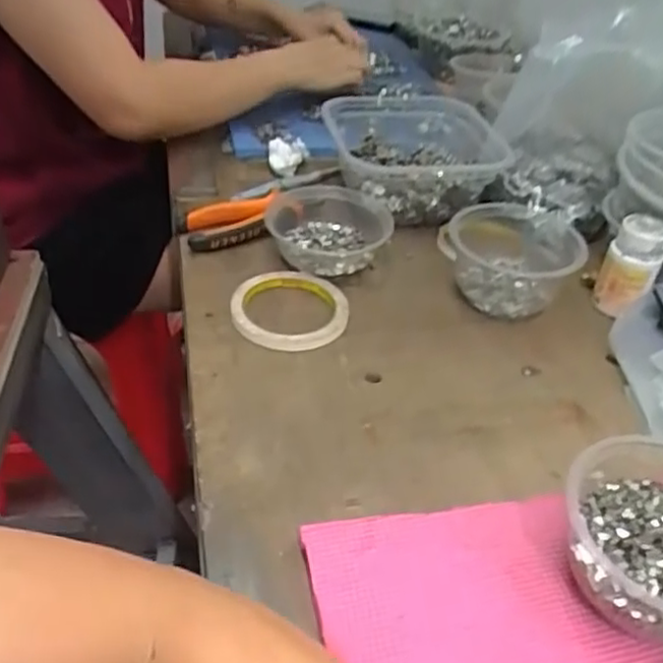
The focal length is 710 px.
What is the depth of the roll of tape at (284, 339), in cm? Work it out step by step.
Edge pixels: (230, 311), (349, 311)
True size ~ 10.1 cm
Size in the image = 349 - 230 = 119 px
Depth = focal length * true size / size in the image = 710 * 10.1 / 119 = 60.3 cm
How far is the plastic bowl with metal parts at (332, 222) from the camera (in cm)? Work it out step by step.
Edge pixels: (266, 229), (394, 229)
True size ~ 12.2 cm
Size in the image = 394 - 266 = 128 px
Depth = focal length * true size / size in the image = 710 * 12.2 / 128 = 67.7 cm
